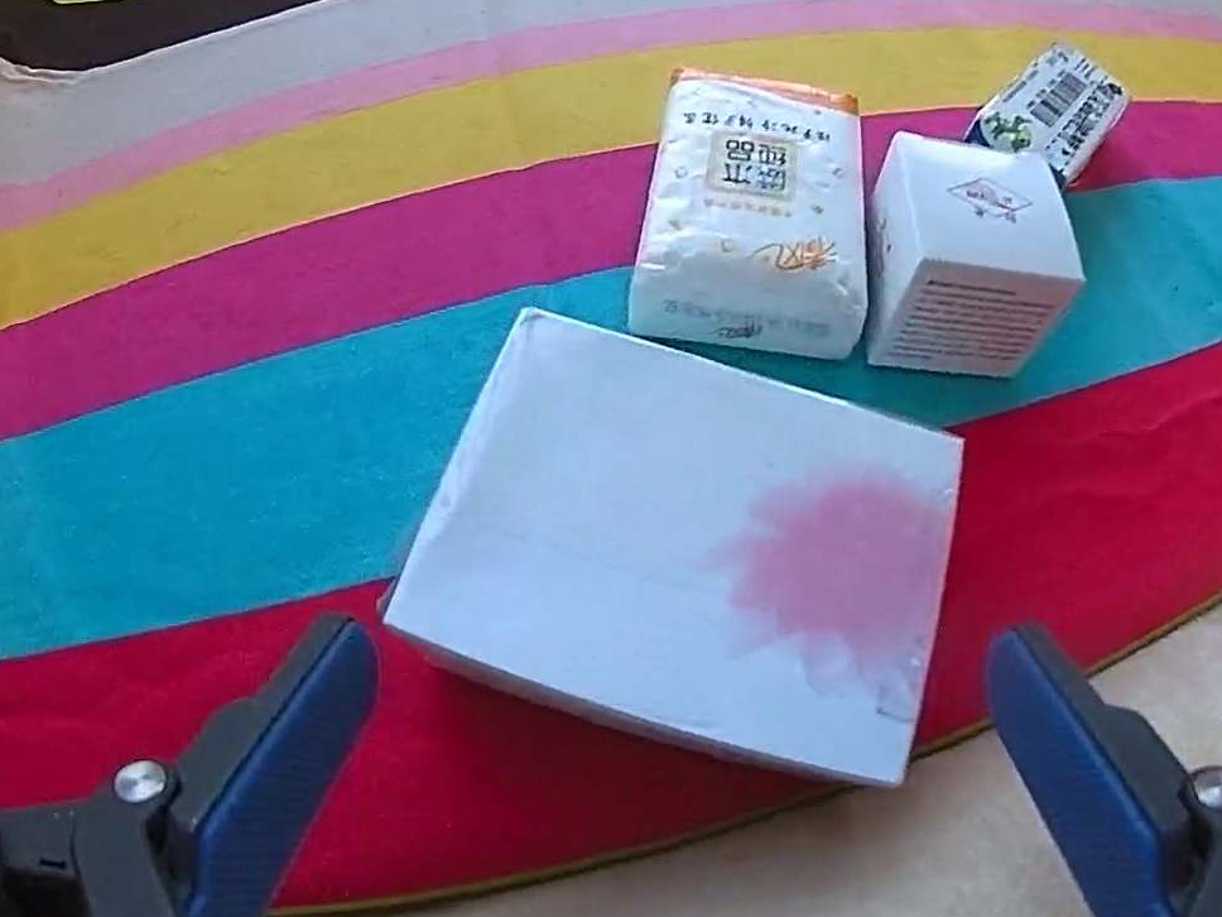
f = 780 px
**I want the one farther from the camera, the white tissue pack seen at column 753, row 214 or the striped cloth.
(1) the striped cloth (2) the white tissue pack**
1

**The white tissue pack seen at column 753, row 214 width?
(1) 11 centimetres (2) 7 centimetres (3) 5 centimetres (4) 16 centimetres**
3

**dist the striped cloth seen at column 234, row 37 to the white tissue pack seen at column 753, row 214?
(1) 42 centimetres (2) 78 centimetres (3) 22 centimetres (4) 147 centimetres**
3

